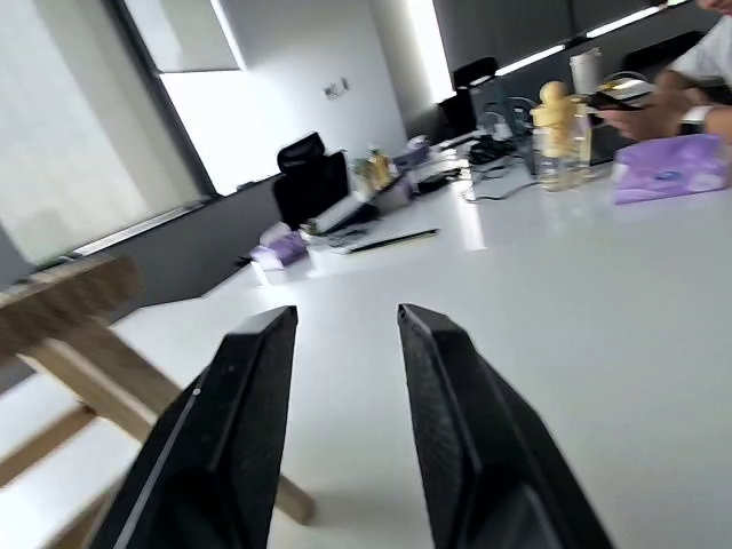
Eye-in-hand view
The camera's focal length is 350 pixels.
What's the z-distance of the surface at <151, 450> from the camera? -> approximately 6.1cm
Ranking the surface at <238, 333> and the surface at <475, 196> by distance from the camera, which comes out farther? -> the surface at <475, 196>
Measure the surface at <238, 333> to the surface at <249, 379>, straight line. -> approximately 1.4cm
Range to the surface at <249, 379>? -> approximately 6.5cm
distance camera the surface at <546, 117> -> approximately 59.5cm
